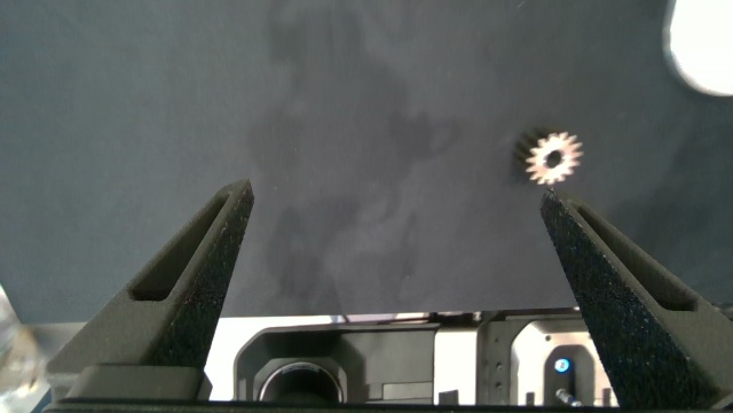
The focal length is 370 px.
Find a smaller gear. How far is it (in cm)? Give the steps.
Location: (548, 150)
Opposite edges: (517, 157), (578, 157)
Span in pixels = 578 - 517 = 61 px
Physical span ≈ 4.5 cm
Depth = focal length * physical span / span in pixels = 370 * 4.5 / 61 = 27.3 cm
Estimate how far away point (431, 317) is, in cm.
43.9
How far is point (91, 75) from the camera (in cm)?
24.9
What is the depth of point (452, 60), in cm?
26.8
